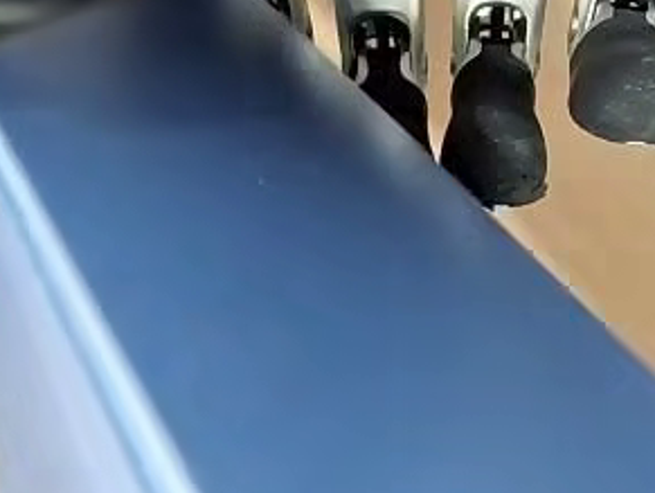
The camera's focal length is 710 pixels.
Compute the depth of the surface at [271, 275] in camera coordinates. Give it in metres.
0.071 metres
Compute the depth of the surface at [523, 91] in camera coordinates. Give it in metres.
0.126 metres
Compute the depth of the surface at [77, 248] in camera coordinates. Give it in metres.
0.068 metres
